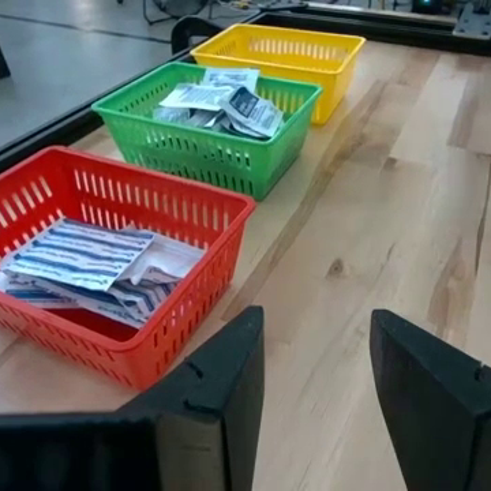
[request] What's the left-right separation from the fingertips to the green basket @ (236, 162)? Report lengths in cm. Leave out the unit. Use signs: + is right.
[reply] -4.2
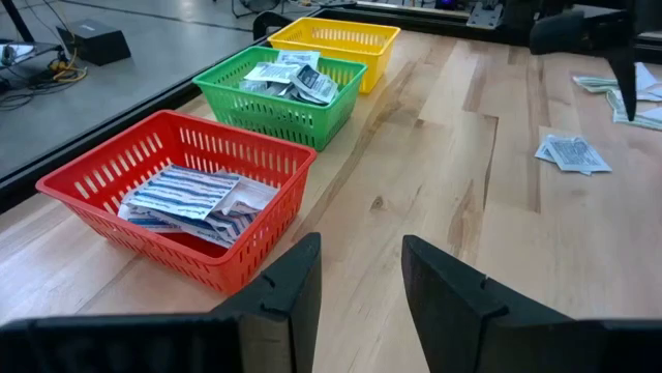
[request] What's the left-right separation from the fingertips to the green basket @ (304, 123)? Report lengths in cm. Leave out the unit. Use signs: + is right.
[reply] -3.8
